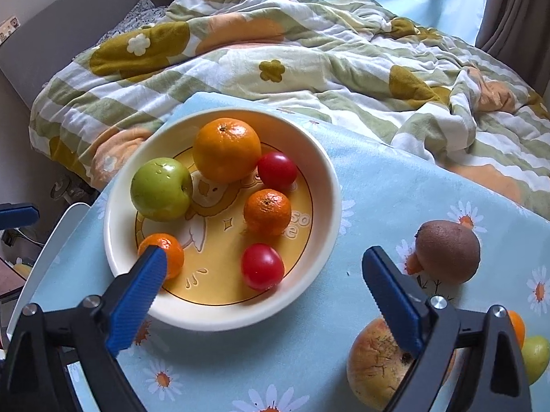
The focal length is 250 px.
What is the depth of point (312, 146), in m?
0.21
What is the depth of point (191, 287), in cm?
18.0
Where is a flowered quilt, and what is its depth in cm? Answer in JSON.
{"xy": [353, 65], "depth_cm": 56.1}
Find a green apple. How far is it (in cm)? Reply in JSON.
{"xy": [160, 186], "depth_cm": 18.0}
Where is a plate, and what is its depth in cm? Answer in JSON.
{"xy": [208, 297], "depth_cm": 17.4}
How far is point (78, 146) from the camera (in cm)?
59.2
